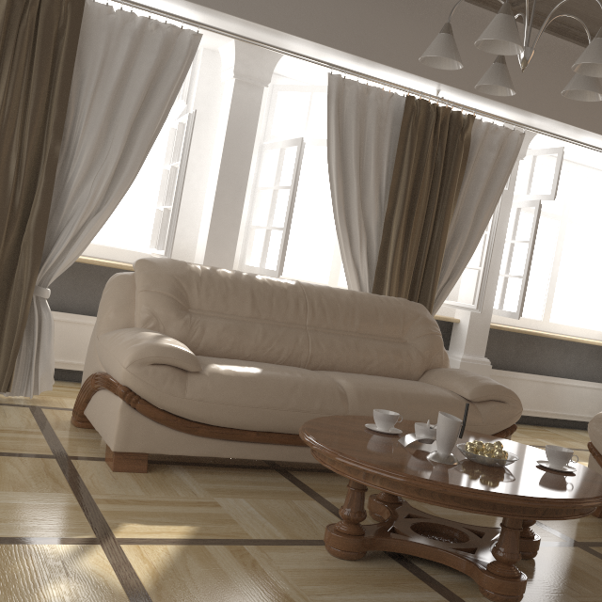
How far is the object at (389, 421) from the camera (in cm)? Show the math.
Endpoints: (373, 419), (402, 419)
Actual size ≈ 11.1 cm
Size in pixels = 402 - 373 = 29 px
Focal length ≈ 830 px
Distance = focal length · actual size / size in pixels = 830 · 11.1 / 29 = 317.7 cm
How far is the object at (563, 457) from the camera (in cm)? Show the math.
Endpoints: (545, 453), (578, 460)
Actual size ≈ 12.5 cm
Size in pixels = √((578 - 545)² + (460 - 453)²) = 34 px
Distance = focal length · actual size / size in pixels = 830 · 12.5 / 34 = 305.1 cm
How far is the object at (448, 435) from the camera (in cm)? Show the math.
Endpoints: (453, 416), (441, 463)
Actual size ≈ 17.1 cm
Size in pixels = √((453 - 441)² + (463 - 416)²) = 49 px
Distance = focal length · actual size / size in pixels = 830 · 17.1 / 49 = 289.7 cm
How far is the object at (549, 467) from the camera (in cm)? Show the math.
Endpoints: (536, 463), (575, 471)
Actual size ≈ 14.7 cm
Size in pixels = √((575 - 536)² + (471 - 463)²) = 40 px
Distance = focal length · actual size / size in pixels = 830 · 14.7 / 40 = 305.0 cm
